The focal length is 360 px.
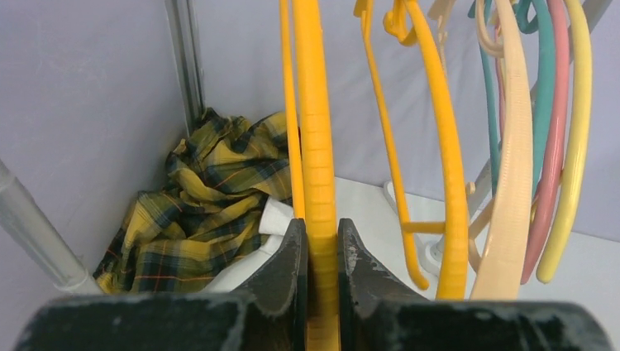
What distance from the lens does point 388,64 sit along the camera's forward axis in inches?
23.14

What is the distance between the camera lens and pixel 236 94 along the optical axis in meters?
0.692

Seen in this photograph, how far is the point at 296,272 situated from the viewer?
90mm

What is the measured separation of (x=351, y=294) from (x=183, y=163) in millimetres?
561

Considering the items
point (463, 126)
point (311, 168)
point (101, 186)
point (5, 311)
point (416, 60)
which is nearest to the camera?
point (311, 168)

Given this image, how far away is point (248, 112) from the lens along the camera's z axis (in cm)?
71.3

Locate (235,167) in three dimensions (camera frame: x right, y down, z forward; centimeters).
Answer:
(-12.3, -1.3, 59.9)

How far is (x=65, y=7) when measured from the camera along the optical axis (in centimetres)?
39.2

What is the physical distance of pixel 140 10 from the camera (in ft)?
1.671

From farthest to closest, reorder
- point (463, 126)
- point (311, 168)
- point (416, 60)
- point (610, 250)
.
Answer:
1. point (610, 250)
2. point (463, 126)
3. point (416, 60)
4. point (311, 168)

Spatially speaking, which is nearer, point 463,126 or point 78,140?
point 78,140

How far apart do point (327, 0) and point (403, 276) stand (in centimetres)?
46.8

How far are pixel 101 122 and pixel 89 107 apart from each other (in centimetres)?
3.0

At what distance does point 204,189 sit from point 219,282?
0.152 meters

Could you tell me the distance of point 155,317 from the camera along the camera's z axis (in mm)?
34

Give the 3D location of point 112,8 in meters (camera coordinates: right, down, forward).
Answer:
(-0.244, -0.206, 0.457)

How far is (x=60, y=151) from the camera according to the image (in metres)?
0.431

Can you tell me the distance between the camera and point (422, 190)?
746 mm

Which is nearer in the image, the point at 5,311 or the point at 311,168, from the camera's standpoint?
the point at 311,168

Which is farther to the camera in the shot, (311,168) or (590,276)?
(590,276)

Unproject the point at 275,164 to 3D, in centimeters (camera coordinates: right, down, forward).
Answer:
(-5.7, -1.8, 60.4)

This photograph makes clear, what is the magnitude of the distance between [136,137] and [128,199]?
10.1 centimetres

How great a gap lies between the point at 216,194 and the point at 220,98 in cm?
21.4
